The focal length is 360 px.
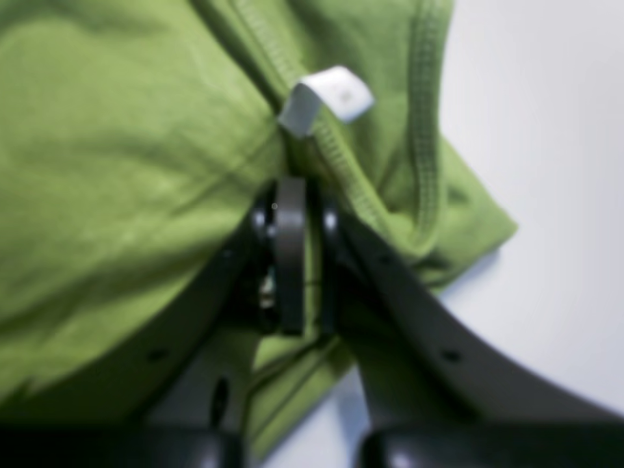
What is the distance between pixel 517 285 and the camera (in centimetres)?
12.1

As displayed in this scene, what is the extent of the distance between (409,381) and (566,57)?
139 mm

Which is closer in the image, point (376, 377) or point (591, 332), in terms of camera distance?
point (376, 377)

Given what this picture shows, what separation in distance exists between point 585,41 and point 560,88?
0.075 ft

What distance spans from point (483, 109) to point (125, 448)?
139mm

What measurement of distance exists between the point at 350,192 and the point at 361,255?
2.7cm

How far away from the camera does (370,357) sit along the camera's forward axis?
8.0 centimetres

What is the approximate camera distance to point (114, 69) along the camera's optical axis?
10.5 cm

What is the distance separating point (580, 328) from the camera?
0.120 m

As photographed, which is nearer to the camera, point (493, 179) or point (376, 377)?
point (376, 377)

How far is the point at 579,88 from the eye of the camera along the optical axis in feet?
0.431

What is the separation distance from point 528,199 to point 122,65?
0.139m

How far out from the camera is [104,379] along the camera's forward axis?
52 millimetres

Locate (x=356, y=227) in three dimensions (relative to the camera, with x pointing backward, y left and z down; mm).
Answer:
(-93, -12, -2)

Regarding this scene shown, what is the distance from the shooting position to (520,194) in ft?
0.409

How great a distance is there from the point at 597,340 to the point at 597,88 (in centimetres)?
9.1

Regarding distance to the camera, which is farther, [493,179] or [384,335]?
[493,179]

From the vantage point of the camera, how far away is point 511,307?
120 millimetres

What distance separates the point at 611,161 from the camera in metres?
0.128

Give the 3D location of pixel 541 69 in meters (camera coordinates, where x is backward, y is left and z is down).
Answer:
(-0.131, -0.084, -0.060)

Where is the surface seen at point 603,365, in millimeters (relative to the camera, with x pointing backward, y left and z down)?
(-119, -97, 44)
